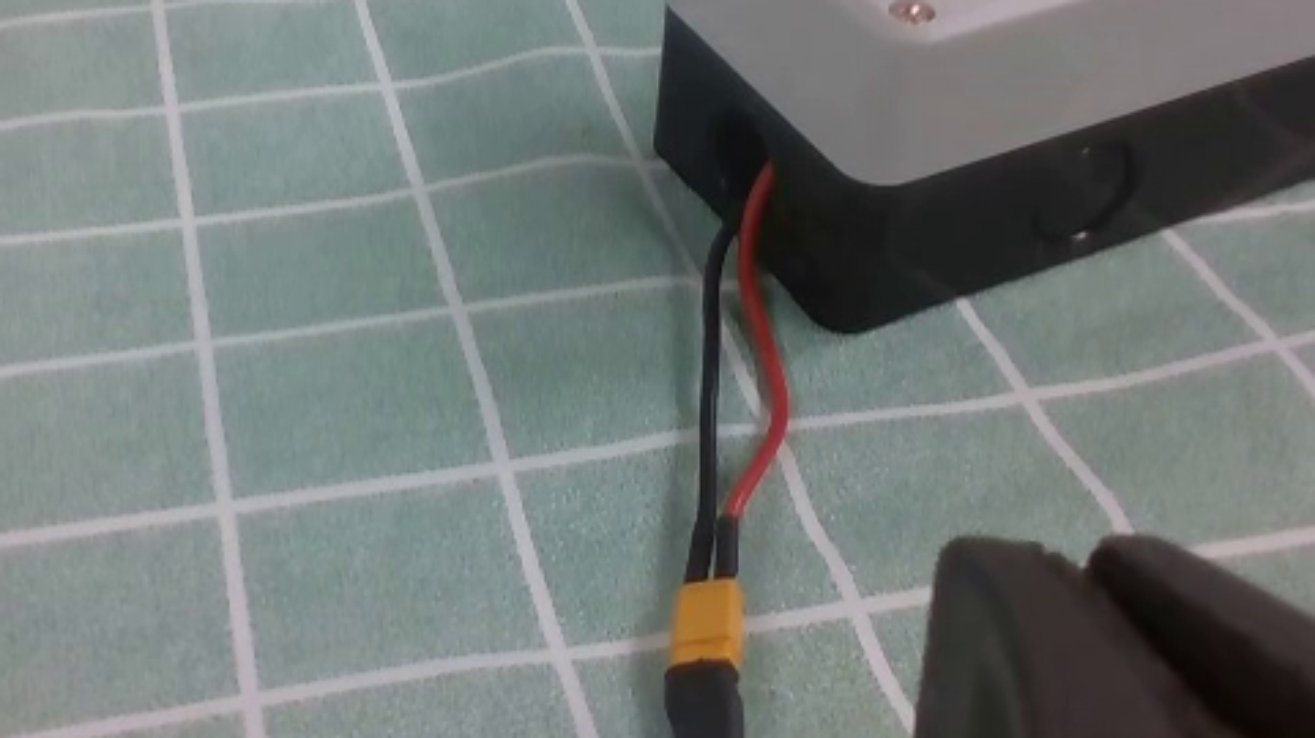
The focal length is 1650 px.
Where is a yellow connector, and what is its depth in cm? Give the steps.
Position in the image: (709, 605)
Edge pixels: (673, 624), (742, 624)
Apparent size = 742 − 673 = 69 px
Physical size ≈ 1.0 cm
Depth = focal length × physical size ÷ apparent size = 1650 × 1.0 ÷ 69 = 23.9 cm
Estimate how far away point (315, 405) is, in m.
0.29
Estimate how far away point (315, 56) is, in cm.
37.6
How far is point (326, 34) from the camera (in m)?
0.38
